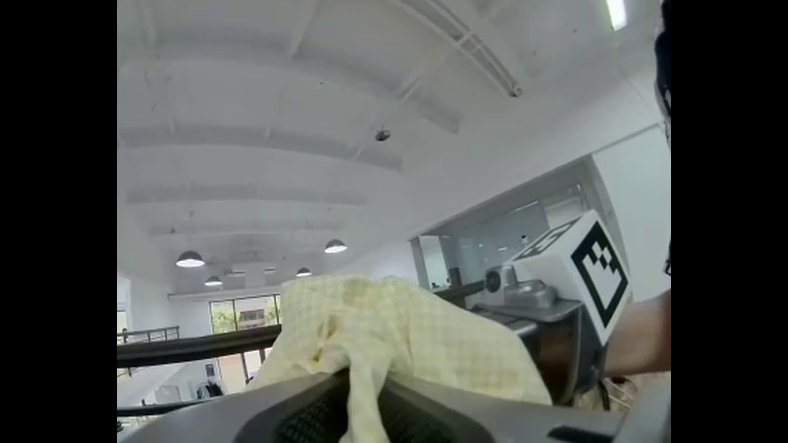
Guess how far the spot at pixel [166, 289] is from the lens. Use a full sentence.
The spot at pixel [166, 289] lies at roughly 13.0 ft from the camera.
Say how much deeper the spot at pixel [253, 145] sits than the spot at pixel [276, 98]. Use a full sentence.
Taking the spot at pixel [276, 98] as the reference, the spot at pixel [253, 145] is farther away by 1.4 ft.
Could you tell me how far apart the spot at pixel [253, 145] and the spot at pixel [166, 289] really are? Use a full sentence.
The Euclidean distance from the spot at pixel [253, 145] to the spot at pixel [166, 289] measures 19.0 ft.
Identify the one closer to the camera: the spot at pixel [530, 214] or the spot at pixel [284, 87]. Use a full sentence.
Measured from the camera, the closer of the spot at pixel [530, 214] and the spot at pixel [284, 87] is the spot at pixel [284, 87].
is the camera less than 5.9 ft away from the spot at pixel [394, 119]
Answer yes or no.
No
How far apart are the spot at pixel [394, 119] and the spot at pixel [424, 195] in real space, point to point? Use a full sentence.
Measured point to point, the spot at pixel [394, 119] and the spot at pixel [424, 195] are 5.8 ft apart.
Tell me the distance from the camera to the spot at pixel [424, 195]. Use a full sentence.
Relative to the camera, the spot at pixel [424, 195] sits at a depth of 15.7 ft.
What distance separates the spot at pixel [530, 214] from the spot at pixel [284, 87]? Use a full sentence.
The actual distance between the spot at pixel [530, 214] and the spot at pixel [284, 87] is close to 18.0 ft.
